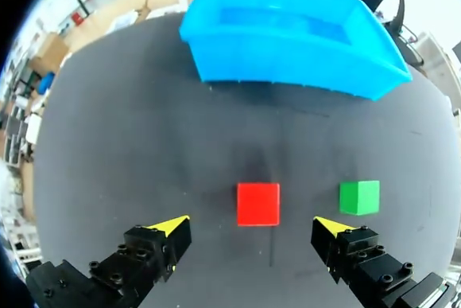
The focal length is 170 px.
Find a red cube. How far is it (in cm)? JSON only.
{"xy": [259, 204], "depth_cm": 11.2}
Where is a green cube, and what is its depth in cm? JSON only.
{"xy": [361, 197], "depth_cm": 11.9}
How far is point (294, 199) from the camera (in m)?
0.143
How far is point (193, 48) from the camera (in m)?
0.106
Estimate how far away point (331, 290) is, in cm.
12.9
